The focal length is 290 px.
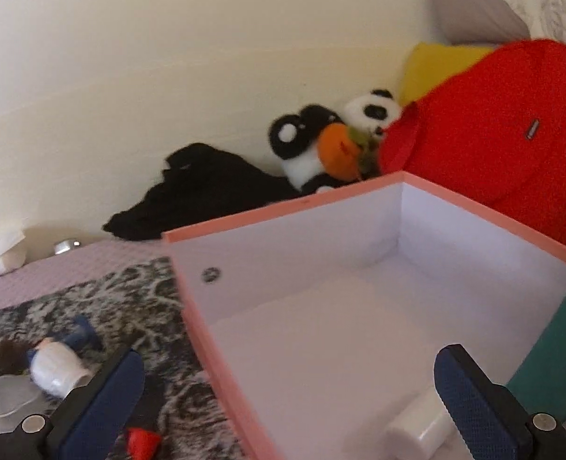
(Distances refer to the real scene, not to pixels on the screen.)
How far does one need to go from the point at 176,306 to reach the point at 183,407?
0.506 ft

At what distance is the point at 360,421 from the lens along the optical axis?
0.240m

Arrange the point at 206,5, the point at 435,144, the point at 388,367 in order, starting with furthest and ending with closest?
the point at 206,5 > the point at 435,144 > the point at 388,367

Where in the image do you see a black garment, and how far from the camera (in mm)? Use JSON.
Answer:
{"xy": [203, 195], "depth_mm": 630}

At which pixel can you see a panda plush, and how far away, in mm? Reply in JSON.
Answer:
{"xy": [330, 144], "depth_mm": 558}

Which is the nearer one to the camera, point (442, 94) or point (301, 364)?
point (301, 364)

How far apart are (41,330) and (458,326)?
0.551 m

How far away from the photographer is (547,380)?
171mm

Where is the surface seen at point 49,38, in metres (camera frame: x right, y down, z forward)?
(-0.476, -0.396, 0.454)

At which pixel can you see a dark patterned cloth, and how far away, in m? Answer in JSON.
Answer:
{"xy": [142, 303], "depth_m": 0.405}

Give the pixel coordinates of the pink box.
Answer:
[245, 397]

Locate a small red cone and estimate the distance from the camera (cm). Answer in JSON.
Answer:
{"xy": [142, 448], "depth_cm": 21.0}

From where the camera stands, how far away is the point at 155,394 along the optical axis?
11.02 inches

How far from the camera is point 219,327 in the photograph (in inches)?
14.19

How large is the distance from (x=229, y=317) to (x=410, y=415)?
0.764ft

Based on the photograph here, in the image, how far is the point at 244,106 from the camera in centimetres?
66.1

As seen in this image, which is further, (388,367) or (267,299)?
(267,299)

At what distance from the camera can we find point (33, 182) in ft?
1.835

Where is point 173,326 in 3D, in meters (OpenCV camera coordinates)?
(-0.132, 0.115, 0.367)

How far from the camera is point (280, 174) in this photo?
748 mm

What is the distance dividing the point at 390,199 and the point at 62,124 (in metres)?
0.638

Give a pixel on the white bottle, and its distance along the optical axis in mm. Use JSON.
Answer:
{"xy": [419, 430], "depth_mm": 195}

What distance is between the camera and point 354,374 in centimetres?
28.7
